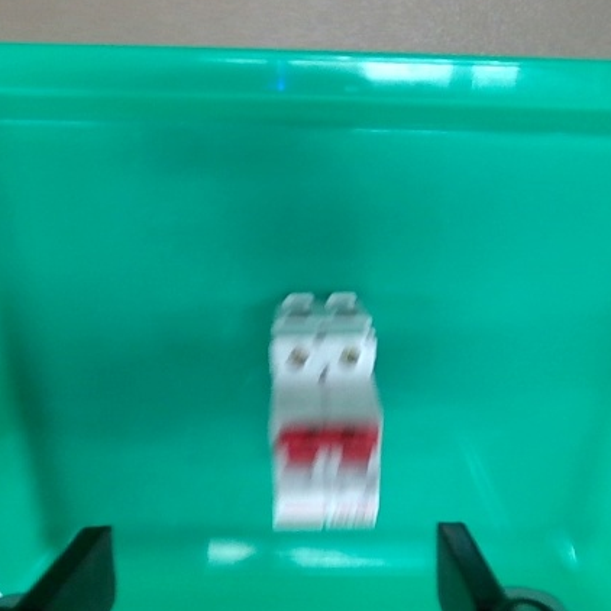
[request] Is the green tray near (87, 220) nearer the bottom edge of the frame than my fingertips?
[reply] No.
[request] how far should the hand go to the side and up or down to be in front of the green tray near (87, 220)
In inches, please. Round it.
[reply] 3 inches to the left and 4 inches up.
